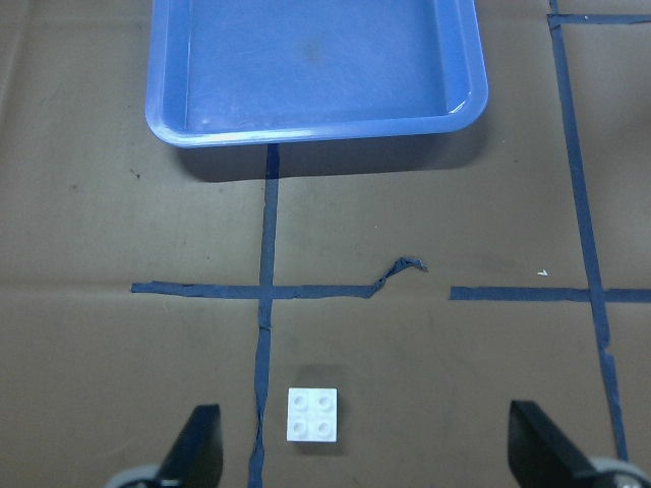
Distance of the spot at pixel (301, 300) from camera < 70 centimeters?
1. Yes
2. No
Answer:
1
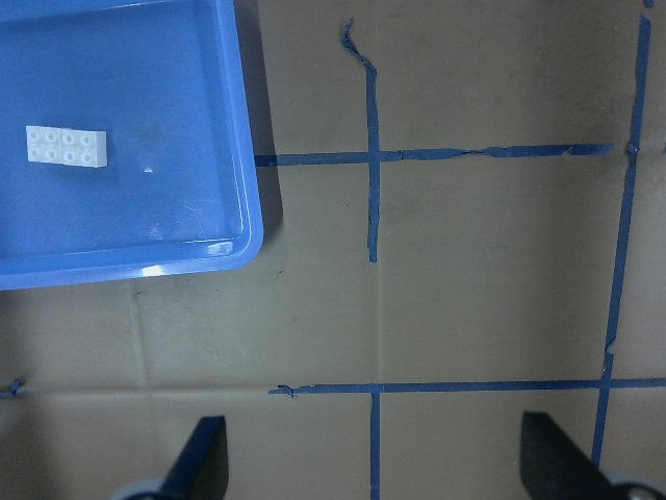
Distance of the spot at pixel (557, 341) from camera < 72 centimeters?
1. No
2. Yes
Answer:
2
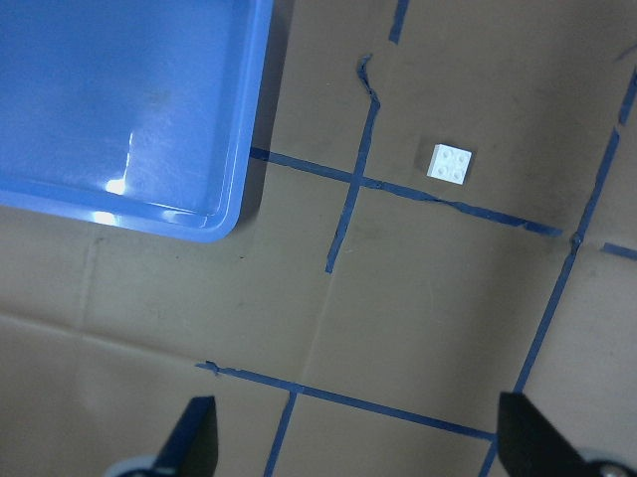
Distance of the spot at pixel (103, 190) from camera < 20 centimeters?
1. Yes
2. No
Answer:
2
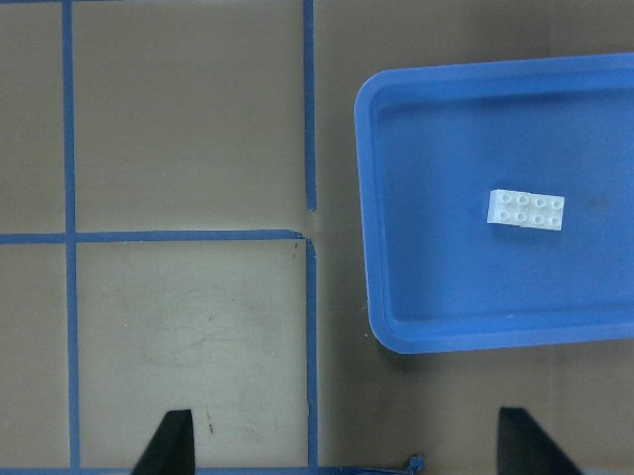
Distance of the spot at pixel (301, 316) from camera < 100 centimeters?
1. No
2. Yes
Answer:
2
